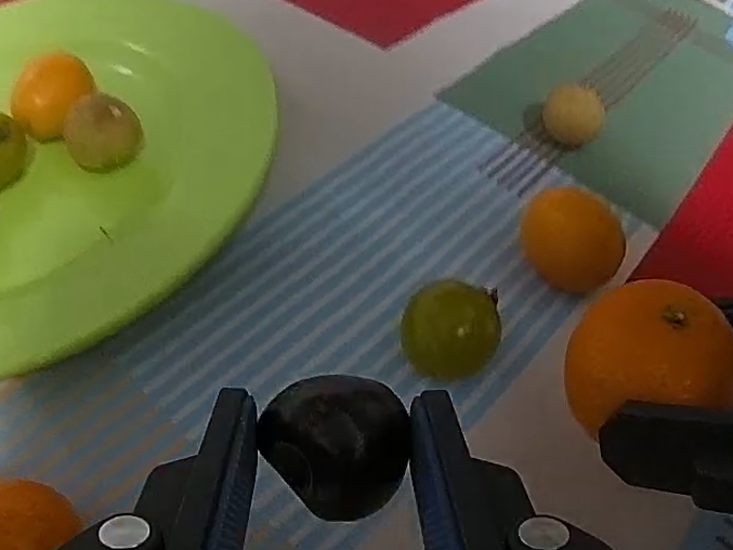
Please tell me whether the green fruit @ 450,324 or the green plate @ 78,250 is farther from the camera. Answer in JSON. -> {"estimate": "green plate"}
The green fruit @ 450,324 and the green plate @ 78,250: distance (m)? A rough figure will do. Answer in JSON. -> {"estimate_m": 0.12}
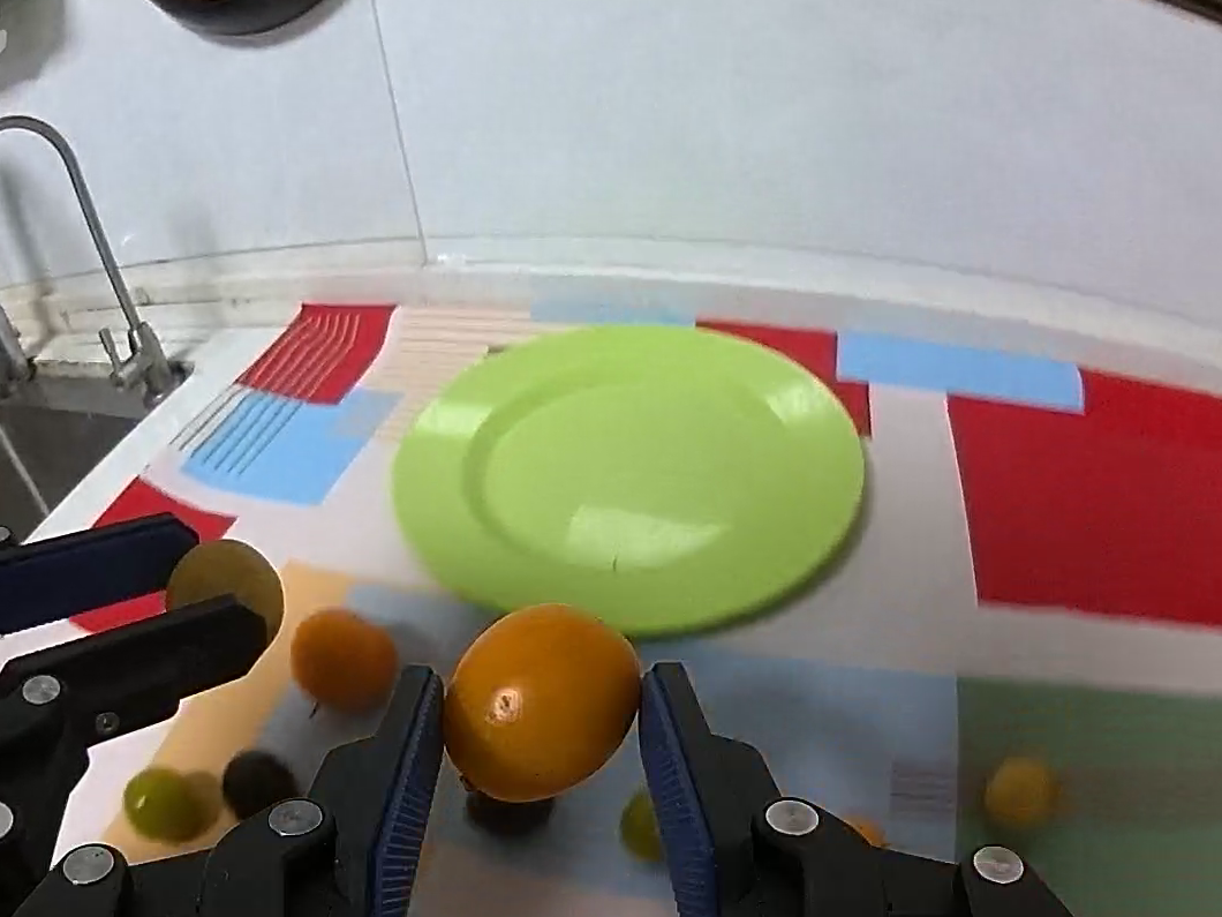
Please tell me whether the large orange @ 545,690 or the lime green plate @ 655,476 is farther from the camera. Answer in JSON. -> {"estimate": "lime green plate"}
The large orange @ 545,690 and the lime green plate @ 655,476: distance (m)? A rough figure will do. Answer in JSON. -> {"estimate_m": 0.22}
